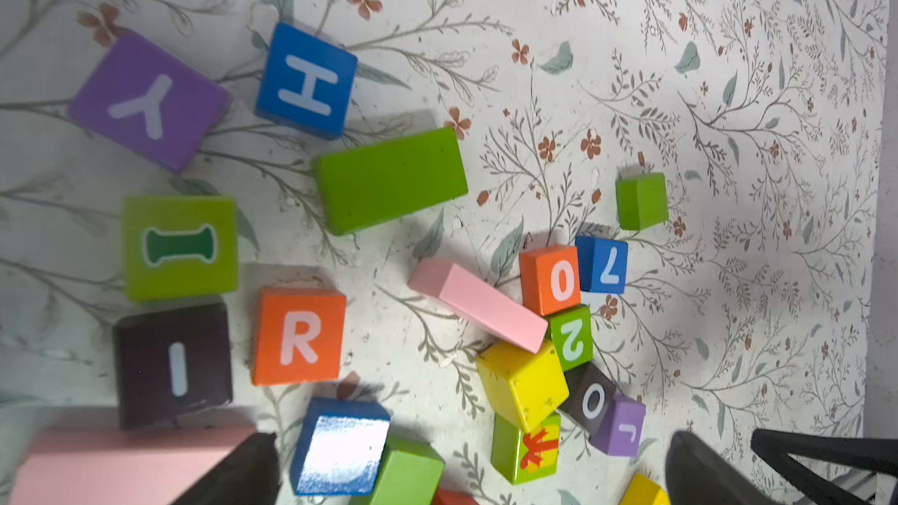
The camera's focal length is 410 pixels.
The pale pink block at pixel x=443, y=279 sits 0.08 metres from the gripper's fingertips.
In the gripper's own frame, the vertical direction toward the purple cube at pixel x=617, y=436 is down.
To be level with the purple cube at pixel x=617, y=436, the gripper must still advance 0.10 metres.
